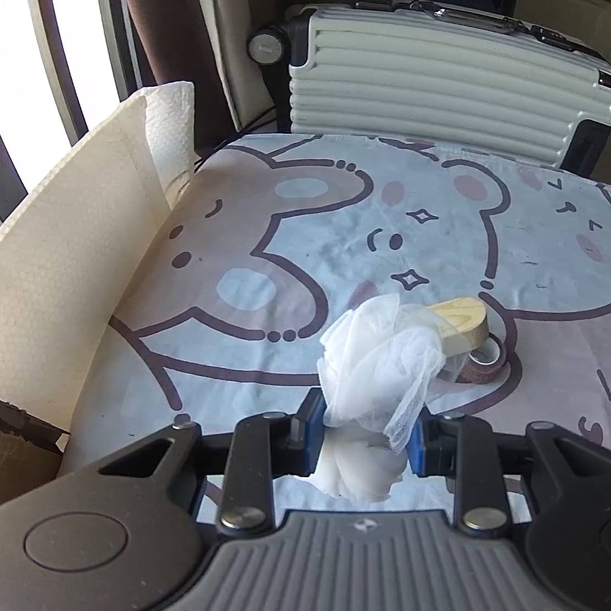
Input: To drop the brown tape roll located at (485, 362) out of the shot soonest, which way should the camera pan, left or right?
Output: Left
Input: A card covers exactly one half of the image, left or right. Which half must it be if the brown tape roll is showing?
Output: Left
